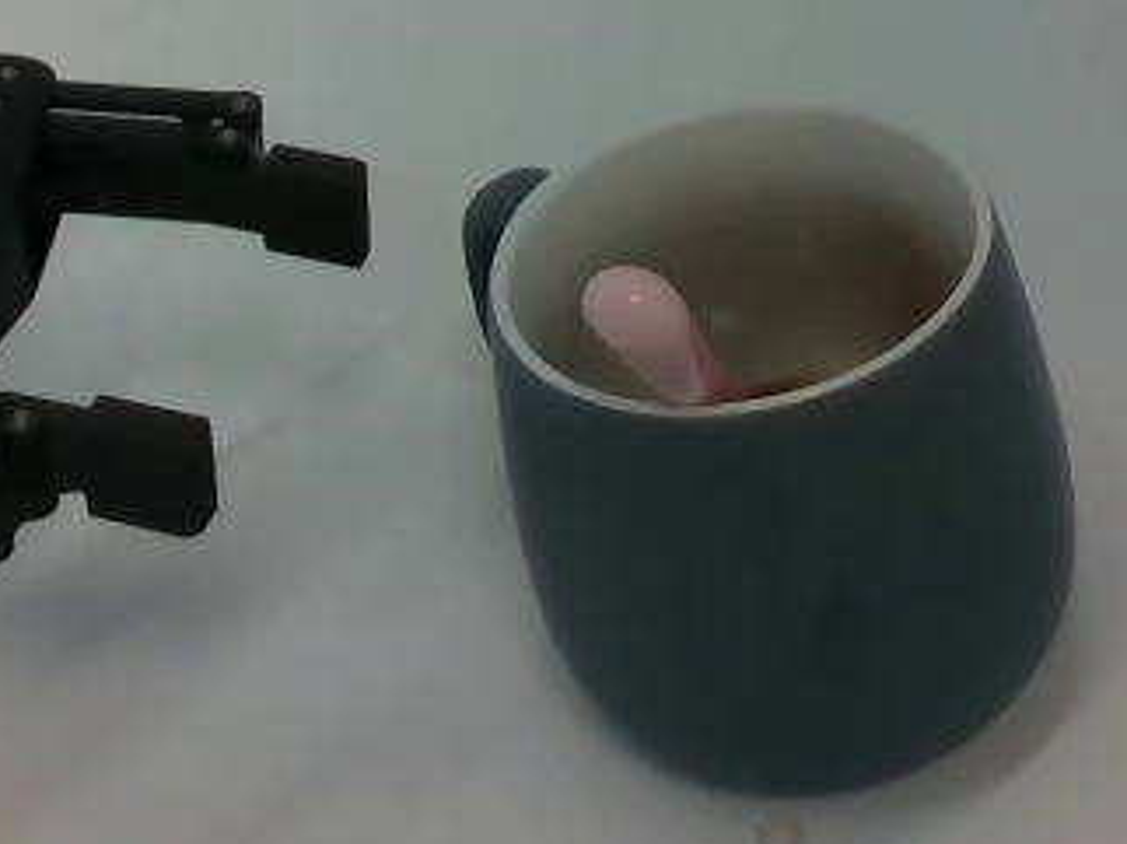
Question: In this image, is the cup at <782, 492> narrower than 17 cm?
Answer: Yes.

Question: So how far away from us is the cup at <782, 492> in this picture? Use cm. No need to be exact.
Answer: 30 cm.

